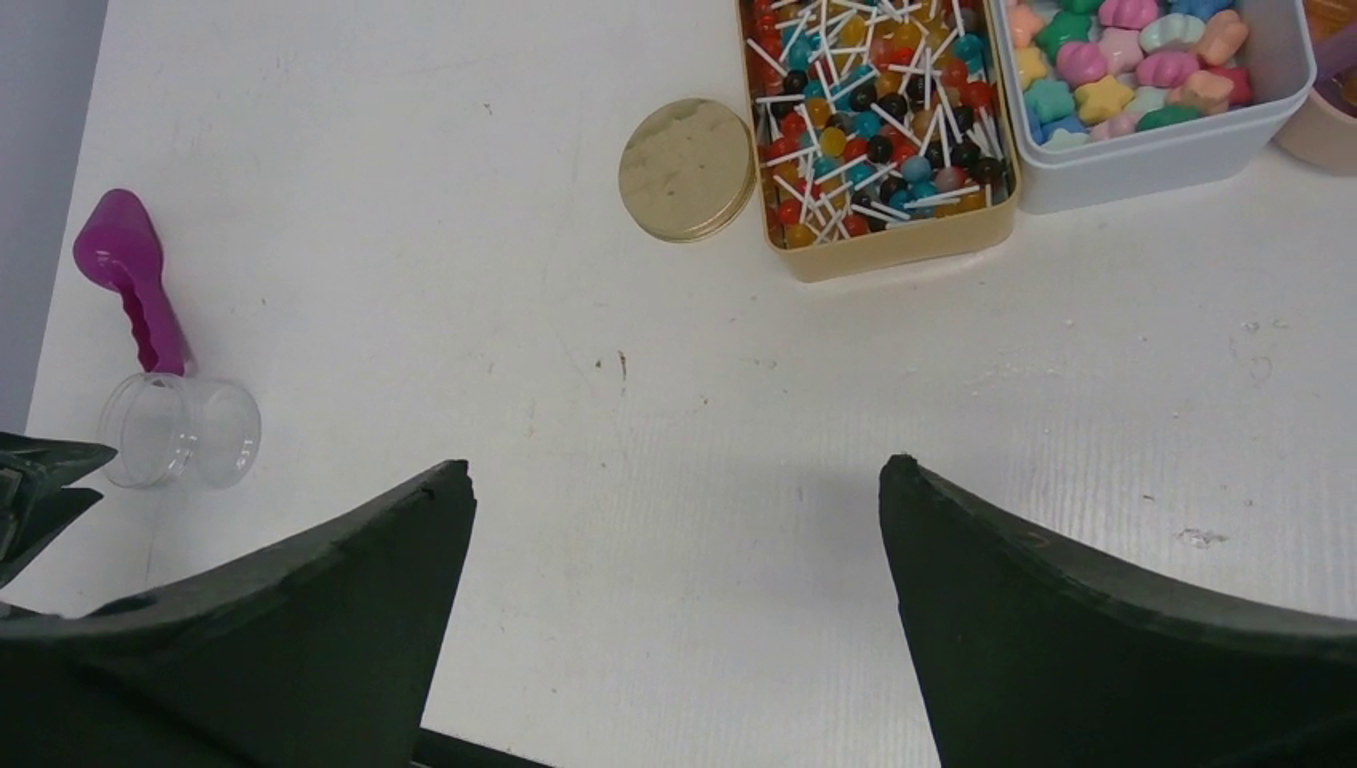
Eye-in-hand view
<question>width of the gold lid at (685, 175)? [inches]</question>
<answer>3.2</answer>
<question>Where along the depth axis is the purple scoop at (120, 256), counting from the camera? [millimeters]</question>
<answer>561</answer>
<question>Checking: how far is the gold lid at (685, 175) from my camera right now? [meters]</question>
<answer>0.395</answer>
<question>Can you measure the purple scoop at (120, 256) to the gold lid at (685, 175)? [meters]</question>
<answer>0.491</answer>
